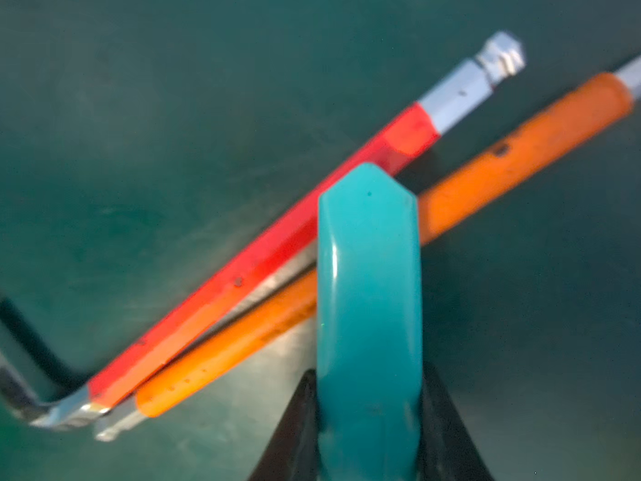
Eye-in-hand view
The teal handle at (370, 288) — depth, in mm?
73 millimeters
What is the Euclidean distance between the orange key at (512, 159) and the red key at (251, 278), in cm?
7.6 centimeters
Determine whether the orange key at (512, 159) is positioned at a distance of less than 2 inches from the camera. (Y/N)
N
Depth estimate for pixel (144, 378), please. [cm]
10.6 centimeters
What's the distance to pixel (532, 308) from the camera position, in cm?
8.6 centimeters
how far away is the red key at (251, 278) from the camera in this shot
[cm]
9.3 centimeters
